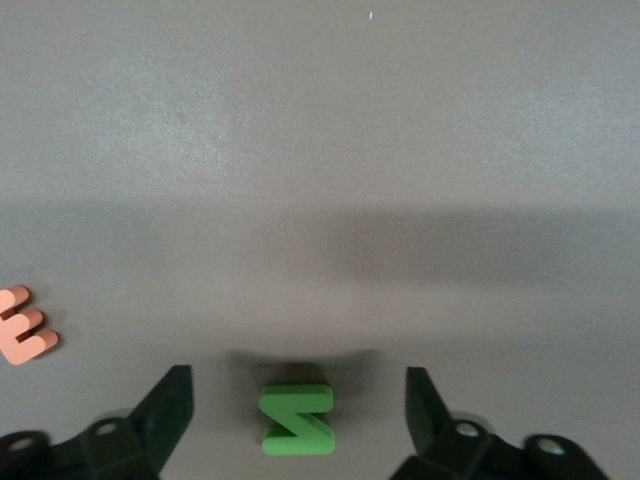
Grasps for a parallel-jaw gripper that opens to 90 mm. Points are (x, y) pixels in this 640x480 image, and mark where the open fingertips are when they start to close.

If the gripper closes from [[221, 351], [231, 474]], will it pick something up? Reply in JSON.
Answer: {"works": false, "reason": "misses"}

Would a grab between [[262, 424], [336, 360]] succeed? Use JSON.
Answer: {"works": false, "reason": "finger_hits_object"}

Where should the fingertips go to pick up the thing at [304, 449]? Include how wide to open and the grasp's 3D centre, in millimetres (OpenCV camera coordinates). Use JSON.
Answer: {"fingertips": [[240, 416], [359, 413]], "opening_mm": 54, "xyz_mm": [-11, 76, 172]}

